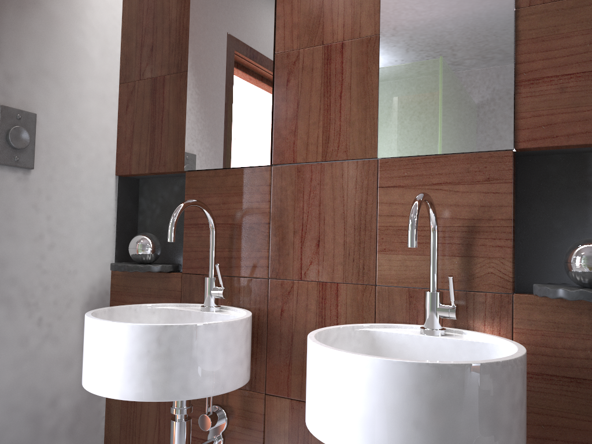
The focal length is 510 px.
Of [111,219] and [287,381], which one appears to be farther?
[111,219]

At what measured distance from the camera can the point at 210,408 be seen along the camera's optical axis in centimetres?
149

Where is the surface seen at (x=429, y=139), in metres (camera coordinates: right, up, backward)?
(0.32, 0.20, -1.22)

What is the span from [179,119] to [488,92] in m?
0.93

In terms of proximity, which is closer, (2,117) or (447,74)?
(447,74)

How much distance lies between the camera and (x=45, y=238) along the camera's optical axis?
1525 mm

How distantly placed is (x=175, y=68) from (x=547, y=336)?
130 cm

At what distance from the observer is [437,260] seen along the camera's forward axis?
3.79 feet

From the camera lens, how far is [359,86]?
4.35 feet

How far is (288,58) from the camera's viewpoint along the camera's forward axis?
144 centimetres

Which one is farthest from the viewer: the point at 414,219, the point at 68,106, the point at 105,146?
the point at 105,146

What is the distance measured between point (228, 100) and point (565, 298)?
1.03 meters

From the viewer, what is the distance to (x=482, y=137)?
3.82ft

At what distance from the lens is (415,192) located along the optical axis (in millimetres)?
1239

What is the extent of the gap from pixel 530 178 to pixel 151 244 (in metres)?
1.10

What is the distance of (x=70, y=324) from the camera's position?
1598mm

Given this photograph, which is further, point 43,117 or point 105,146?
point 105,146

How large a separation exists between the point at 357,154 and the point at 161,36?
825 mm

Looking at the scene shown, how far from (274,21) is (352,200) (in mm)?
578

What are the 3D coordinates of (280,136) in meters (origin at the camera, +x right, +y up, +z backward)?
(-0.04, 0.24, -1.43)

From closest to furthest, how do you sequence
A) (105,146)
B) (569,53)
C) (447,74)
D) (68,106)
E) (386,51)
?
(569,53) < (447,74) < (386,51) < (68,106) < (105,146)

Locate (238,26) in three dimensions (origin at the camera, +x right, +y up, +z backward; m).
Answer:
(-0.17, 0.58, -1.52)

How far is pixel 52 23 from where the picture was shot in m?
1.55
